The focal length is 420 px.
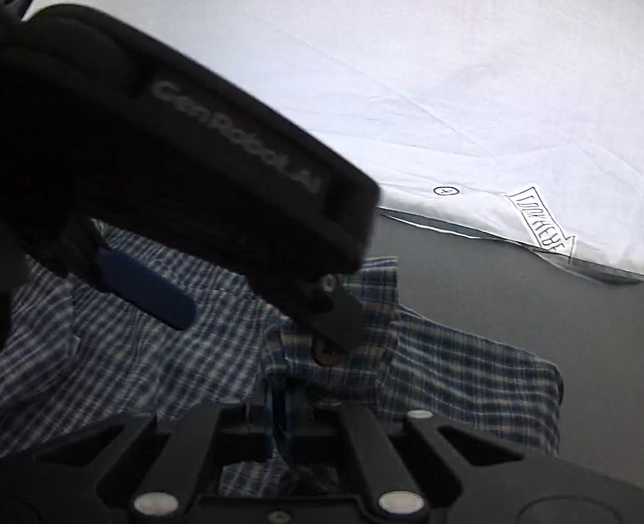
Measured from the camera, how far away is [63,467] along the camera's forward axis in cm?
5.3

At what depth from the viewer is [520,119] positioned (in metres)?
0.376

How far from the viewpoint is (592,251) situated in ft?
1.416

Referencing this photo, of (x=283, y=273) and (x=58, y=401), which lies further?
(x=58, y=401)

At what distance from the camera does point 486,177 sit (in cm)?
43.4

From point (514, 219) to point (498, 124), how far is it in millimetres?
119

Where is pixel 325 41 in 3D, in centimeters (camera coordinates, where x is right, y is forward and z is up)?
(0.8, 37.9, 22.1)

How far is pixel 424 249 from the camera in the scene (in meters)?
0.367

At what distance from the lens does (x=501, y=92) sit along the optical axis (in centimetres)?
36.5

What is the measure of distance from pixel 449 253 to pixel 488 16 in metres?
0.232

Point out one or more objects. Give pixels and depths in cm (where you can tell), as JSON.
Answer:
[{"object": "shirt", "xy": [469, 368]}, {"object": "white printed sheet", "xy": [497, 87], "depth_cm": 36.3}]

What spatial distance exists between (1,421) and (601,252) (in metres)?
0.584

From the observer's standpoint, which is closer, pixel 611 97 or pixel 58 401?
pixel 58 401

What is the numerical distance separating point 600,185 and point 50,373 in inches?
20.80

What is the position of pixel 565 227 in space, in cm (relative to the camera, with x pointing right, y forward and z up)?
(29.5, 44.0, 4.3)

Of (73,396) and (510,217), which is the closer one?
(73,396)

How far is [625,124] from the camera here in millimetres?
343

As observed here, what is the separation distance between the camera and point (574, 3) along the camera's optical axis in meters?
0.289
